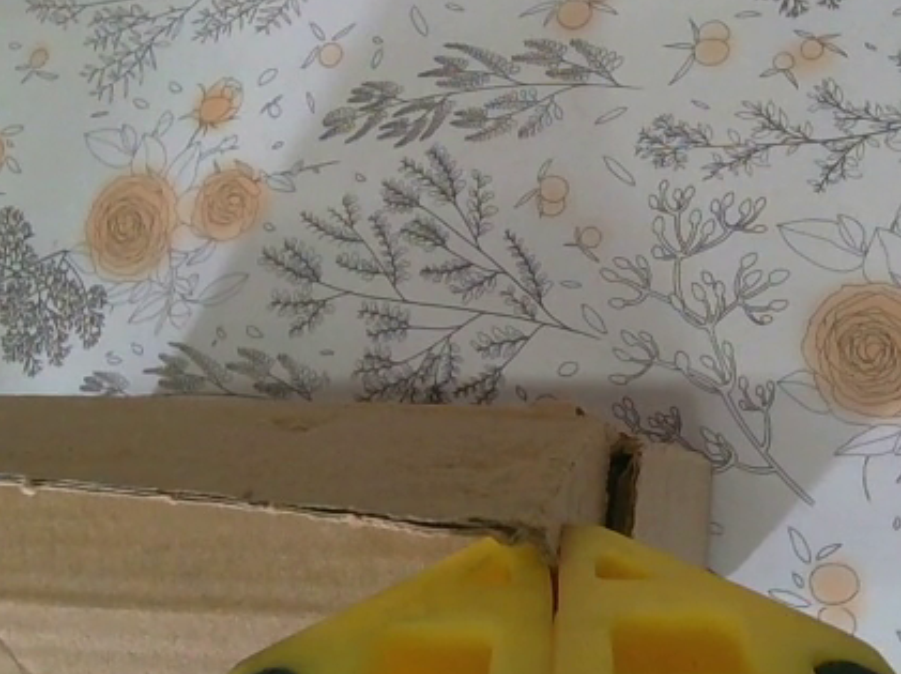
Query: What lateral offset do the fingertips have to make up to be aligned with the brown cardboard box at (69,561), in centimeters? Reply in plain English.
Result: In the left-right direction, the brown cardboard box at (69,561) is displaced from the claw by 6.6 centimeters to the left.
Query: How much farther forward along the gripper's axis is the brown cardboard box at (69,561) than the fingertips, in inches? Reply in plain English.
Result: The gripper's remaining advance to be level with the brown cardboard box at (69,561) is 0.6 inches.
